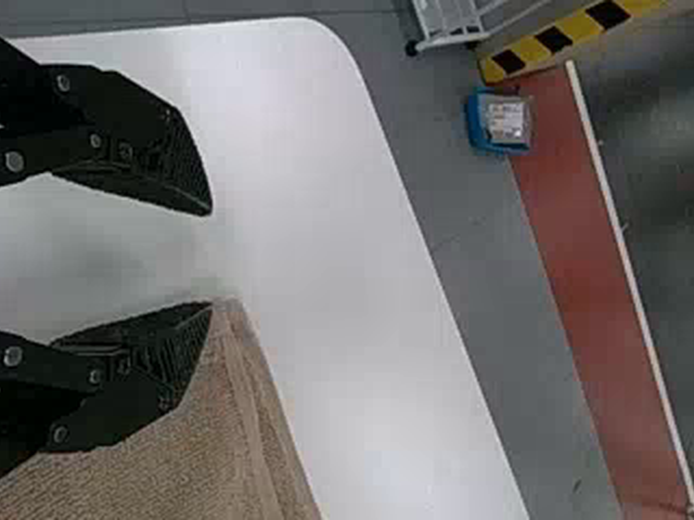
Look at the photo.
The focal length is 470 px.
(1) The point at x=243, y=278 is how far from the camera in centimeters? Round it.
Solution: 25 cm
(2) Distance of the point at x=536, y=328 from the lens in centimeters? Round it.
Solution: 191 cm
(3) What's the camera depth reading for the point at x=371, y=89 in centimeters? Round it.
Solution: 149 cm
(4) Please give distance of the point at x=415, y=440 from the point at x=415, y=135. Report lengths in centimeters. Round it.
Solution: 139 cm
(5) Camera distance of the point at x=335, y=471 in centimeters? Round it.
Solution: 27 cm
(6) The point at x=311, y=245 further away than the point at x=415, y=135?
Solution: no
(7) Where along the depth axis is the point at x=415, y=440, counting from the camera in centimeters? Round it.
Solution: 31 cm
